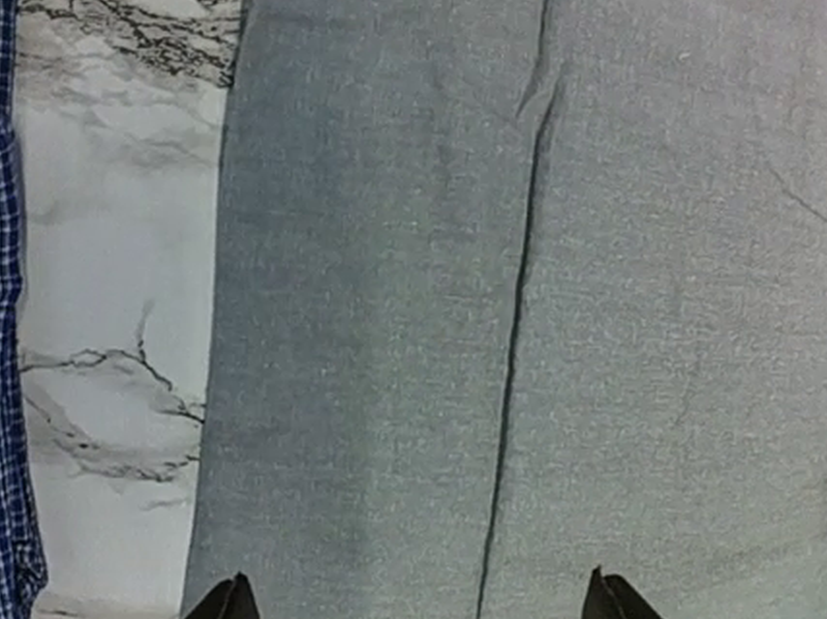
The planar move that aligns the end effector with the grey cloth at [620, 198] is 67 mm to the right and 23 mm up.
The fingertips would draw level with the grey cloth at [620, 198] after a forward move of 138 mm.
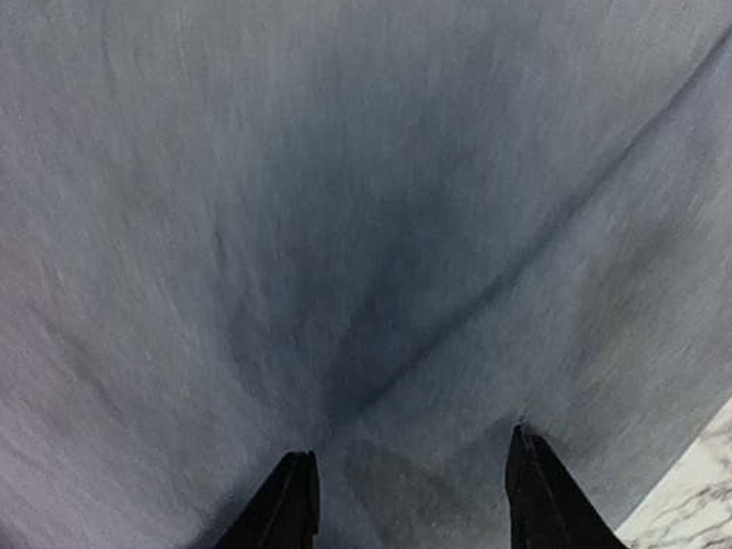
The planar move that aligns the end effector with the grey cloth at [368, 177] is 6 mm to the left and 56 mm up.
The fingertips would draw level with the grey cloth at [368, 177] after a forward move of 24 mm.
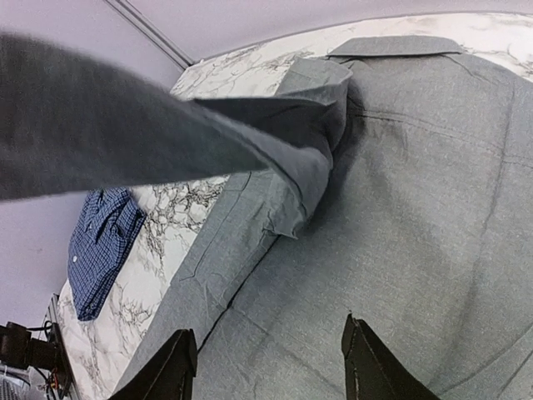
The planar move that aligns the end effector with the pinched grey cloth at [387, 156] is 103 mm to the right and 24 mm up.
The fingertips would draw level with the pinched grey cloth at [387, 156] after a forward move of 147 mm.
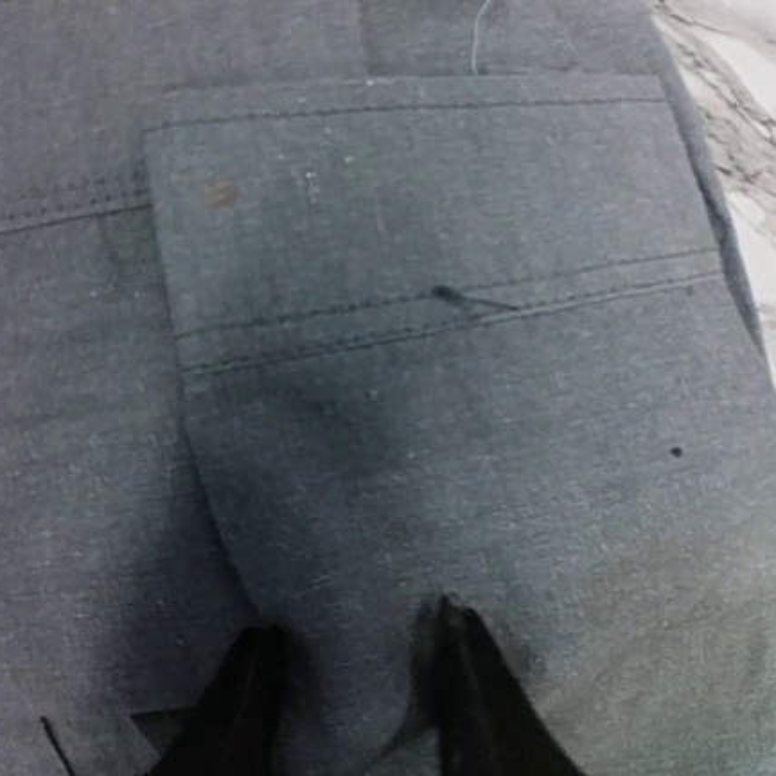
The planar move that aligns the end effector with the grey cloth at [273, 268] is 11 mm to the left and 54 mm up.
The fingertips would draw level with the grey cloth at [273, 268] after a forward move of 34 mm.
